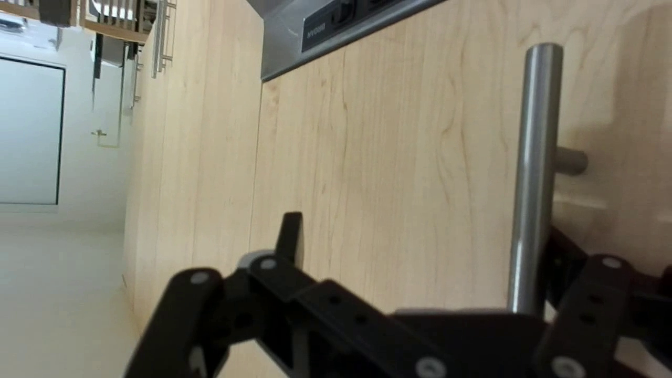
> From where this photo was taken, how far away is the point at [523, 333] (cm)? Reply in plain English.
Approximately 9.0 cm.
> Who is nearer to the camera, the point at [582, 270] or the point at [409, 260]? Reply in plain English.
Going with the point at [582, 270].
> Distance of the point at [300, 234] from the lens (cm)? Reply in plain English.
It's 13.7 cm away.
